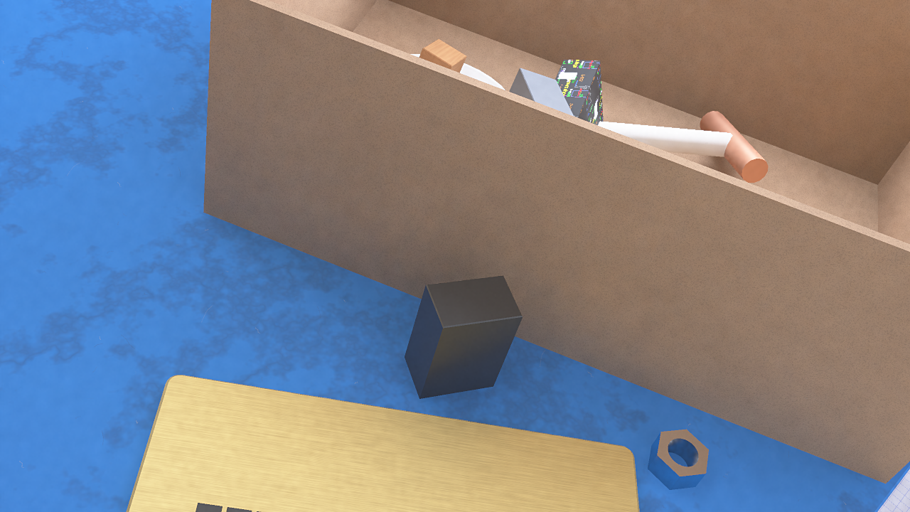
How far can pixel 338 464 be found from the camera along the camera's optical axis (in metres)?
0.666

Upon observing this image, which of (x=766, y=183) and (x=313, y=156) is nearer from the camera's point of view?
(x=313, y=156)

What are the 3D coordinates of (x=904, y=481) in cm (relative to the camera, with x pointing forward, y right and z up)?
(192.9, 90.0, -45.2)

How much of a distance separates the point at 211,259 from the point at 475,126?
0.844 ft

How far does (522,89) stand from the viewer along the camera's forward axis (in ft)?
2.753

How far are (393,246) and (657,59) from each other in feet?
1.384

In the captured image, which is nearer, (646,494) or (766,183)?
(646,494)

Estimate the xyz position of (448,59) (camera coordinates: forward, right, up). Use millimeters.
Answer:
(945, -6, 193)

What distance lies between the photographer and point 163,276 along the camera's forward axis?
2.485 ft

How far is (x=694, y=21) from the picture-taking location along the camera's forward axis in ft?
3.235

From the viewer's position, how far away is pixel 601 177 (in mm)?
659

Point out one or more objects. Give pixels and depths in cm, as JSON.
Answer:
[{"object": "box", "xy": [461, 336], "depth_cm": 68.3}]

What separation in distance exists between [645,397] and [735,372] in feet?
0.250

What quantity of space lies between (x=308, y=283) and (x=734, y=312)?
333 mm

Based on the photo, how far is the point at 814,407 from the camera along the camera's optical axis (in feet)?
2.431

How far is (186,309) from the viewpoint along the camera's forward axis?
0.741m

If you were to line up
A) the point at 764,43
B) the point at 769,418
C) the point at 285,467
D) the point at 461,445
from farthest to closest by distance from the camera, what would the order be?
the point at 764,43, the point at 769,418, the point at 461,445, the point at 285,467

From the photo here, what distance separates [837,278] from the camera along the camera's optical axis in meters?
0.654
